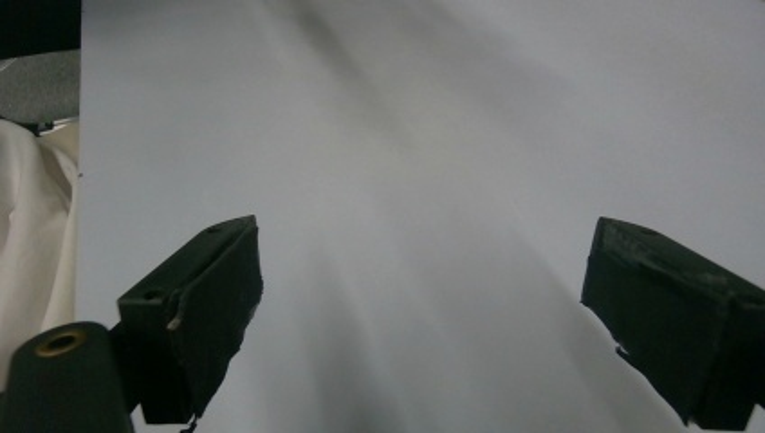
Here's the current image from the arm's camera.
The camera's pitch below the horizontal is 53°.
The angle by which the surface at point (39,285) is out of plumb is 64°.
